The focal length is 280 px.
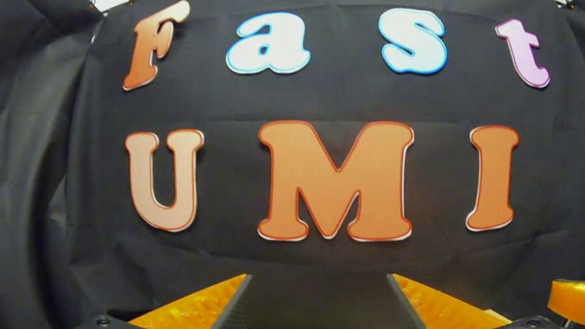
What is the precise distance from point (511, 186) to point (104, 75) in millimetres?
1362

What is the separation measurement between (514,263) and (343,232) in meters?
0.554

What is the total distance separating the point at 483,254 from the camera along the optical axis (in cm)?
58.9

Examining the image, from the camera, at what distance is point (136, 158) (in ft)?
2.413

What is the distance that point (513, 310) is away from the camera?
1.835 ft

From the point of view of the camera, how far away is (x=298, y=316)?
2.195 ft

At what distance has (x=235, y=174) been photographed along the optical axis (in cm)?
67.8

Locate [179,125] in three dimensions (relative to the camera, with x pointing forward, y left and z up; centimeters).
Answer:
(71.5, 31.7, 11.8)

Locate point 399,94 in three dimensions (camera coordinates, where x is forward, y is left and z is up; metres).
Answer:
(0.625, -0.264, 0.196)

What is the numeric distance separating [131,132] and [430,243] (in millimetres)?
911

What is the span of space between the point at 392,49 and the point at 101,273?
120.2 centimetres

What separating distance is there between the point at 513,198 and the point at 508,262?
0.225 meters

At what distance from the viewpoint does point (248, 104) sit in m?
0.683

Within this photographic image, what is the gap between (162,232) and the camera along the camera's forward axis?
2.346 feet

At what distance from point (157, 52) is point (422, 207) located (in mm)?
930

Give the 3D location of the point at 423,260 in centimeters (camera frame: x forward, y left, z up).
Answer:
(60.4, -32.3, -28.0)

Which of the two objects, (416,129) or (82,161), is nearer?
(416,129)

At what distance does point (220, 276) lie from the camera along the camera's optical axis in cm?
68.7

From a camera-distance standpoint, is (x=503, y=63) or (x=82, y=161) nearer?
(x=503, y=63)

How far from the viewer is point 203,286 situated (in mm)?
694

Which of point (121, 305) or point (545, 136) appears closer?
point (545, 136)
